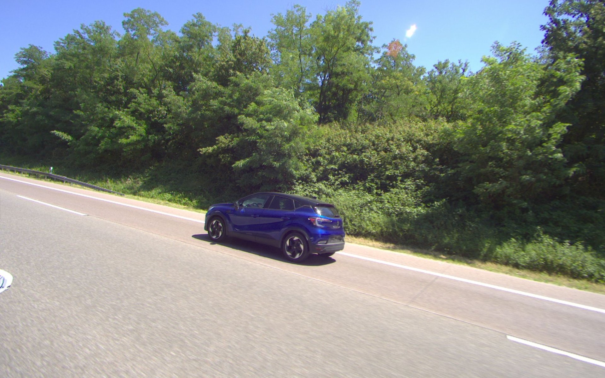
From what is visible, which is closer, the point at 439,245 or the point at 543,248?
the point at 543,248

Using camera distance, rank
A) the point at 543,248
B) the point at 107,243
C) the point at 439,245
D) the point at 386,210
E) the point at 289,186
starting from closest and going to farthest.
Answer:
the point at 107,243 → the point at 543,248 → the point at 439,245 → the point at 386,210 → the point at 289,186

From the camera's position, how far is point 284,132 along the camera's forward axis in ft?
64.2

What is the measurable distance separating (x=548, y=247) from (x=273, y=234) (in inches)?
437

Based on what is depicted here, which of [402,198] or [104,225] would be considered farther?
[402,198]

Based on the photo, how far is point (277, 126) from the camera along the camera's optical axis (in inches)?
740

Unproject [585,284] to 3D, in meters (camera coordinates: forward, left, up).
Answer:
(10.15, -9.18, -2.74)

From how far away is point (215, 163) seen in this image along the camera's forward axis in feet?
76.1

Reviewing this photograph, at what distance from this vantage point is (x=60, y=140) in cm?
3985

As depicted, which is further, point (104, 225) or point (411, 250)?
point (411, 250)

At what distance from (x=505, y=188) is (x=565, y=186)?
3929 millimetres

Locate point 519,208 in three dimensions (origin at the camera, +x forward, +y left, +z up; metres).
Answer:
(14.42, -10.00, -0.49)

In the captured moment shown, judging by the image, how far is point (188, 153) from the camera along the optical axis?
1163 inches

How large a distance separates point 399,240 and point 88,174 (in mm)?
31165

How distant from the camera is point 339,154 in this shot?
21.1 metres

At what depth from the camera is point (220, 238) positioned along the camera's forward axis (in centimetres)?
945

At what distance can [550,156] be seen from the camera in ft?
42.2

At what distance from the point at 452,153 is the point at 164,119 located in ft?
78.8

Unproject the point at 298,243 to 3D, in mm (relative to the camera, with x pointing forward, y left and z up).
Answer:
(7283, 135, -1027)

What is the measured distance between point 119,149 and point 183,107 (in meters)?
11.5

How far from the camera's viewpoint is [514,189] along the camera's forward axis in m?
14.0

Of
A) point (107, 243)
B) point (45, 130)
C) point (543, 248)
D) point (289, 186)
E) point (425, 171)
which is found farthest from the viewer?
point (45, 130)

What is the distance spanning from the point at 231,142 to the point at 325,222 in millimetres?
16986
